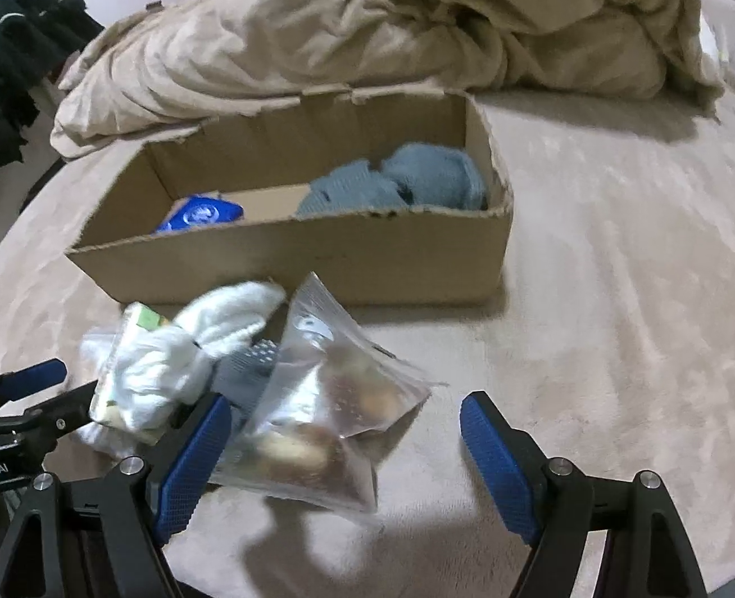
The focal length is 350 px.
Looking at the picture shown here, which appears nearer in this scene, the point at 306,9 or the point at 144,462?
the point at 144,462

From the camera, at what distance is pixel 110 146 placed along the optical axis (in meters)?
0.487

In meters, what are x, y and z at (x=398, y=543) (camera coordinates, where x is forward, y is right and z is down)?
(0.121, 0.015, 0.104)

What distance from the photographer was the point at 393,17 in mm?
292

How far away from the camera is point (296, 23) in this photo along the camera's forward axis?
281 mm

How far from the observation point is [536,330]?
6.35 inches

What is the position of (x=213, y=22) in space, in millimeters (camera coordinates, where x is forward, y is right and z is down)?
(314, -196, -369)

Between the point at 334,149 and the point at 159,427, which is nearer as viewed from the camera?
the point at 159,427

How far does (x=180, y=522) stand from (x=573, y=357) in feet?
0.565

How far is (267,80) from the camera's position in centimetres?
34.5

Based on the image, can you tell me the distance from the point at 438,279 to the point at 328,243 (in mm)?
54

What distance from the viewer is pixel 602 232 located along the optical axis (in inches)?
7.44

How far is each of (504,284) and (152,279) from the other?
0.204 metres

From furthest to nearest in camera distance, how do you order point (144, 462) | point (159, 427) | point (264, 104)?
point (264, 104), point (159, 427), point (144, 462)

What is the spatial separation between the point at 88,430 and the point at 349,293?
6.66 inches

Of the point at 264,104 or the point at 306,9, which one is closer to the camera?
the point at 306,9

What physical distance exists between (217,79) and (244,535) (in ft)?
1.554

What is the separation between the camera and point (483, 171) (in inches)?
6.58

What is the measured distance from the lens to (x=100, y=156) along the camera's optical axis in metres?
0.470

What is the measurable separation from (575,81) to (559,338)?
35.9 cm

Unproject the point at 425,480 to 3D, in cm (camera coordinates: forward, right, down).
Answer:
(13.4, 2.6, 7.8)

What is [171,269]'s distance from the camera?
16.5 centimetres

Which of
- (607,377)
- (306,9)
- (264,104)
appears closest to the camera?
(607,377)
